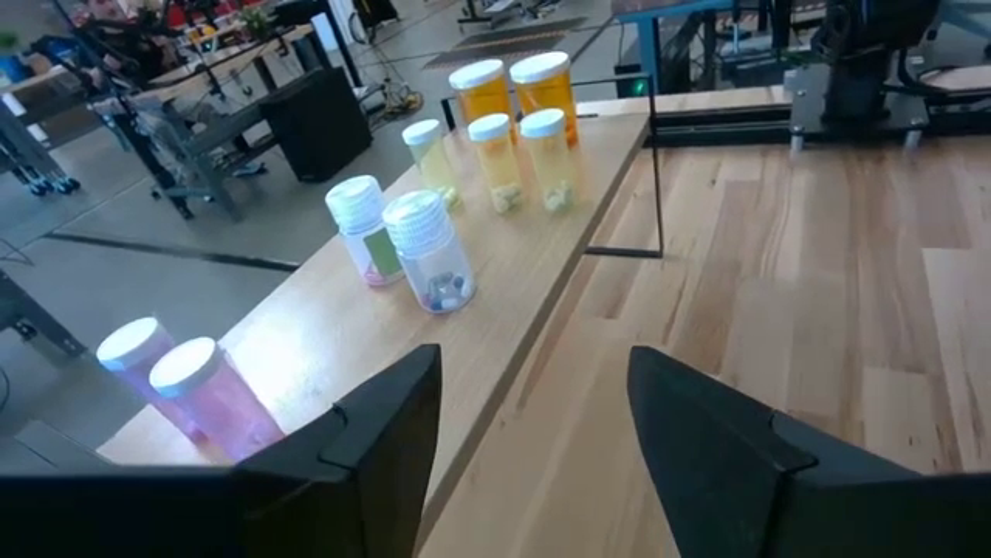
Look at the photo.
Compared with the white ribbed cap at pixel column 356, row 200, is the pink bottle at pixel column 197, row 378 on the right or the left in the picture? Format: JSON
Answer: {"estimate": "left"}
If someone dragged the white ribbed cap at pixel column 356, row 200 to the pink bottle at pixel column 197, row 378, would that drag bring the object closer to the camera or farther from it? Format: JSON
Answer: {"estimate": "closer"}
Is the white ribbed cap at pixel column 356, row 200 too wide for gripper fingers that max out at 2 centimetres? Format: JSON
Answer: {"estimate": true}
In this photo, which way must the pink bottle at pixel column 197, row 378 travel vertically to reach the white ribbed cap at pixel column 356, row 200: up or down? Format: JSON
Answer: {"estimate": "up"}
